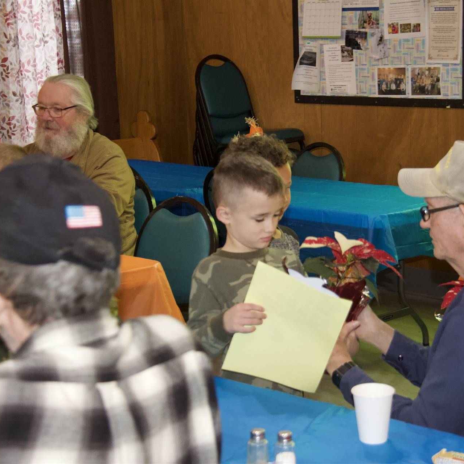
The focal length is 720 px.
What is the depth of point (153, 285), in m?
2.732
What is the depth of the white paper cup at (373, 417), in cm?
136.1
